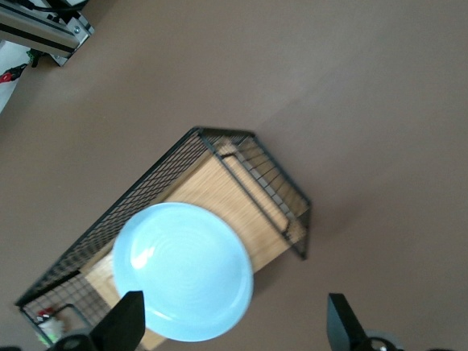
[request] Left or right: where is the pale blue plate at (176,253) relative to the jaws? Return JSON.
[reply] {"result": "left"}
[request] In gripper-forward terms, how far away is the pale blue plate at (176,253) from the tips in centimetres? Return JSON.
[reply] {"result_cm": 22.3}
